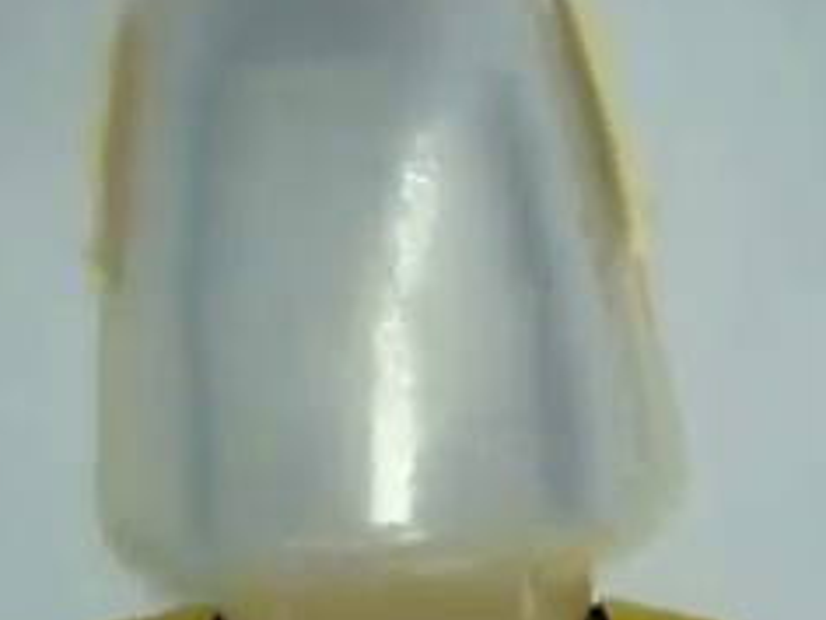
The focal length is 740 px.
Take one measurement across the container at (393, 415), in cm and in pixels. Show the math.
Physical span ≈ 15.7 cm
Edges: (106, 287), (645, 287)
Apparent span = 645 - 106 = 539 px
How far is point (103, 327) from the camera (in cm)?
21.1
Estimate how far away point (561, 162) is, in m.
0.219
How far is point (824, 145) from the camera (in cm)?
25.2
